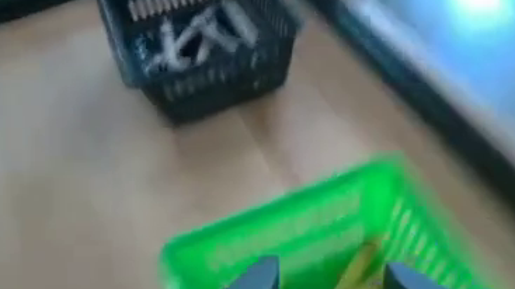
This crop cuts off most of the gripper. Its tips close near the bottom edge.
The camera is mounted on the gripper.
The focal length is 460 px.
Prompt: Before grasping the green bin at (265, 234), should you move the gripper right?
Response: No

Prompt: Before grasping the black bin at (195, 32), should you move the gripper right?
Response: No

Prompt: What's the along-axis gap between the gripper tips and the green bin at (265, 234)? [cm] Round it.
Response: 9 cm or so.

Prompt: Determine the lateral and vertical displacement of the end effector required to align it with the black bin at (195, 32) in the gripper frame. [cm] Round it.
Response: Aligning the claw with the black bin at (195, 32) in the tool frame takes 9 cm to the left and 5 cm up.

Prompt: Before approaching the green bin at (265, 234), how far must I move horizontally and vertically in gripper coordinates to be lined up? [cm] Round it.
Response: Move 3 cm to the left and 3 cm down.

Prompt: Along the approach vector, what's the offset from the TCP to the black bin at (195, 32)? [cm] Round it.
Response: About 28 cm, forward only.

